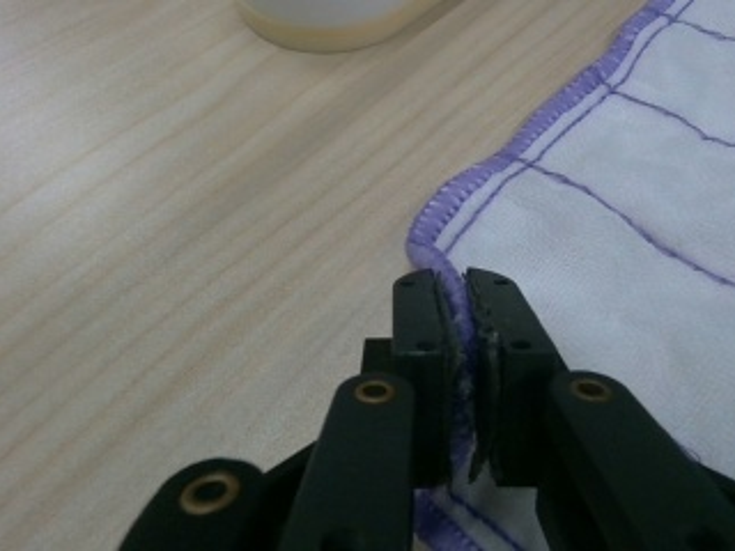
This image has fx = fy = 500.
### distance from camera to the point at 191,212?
13.5 cm

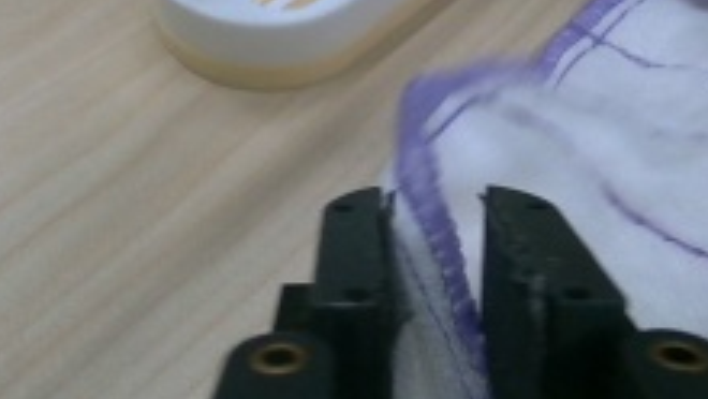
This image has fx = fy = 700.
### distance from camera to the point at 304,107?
19.0 cm

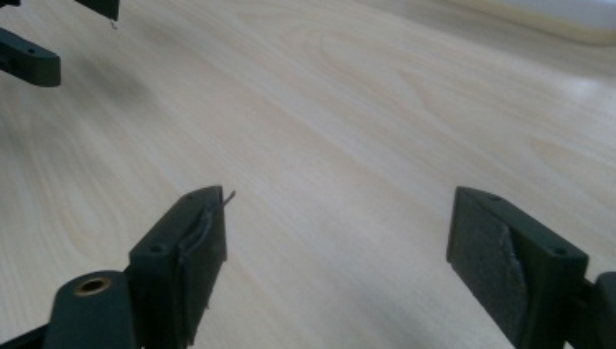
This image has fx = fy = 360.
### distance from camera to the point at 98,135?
25.1 cm

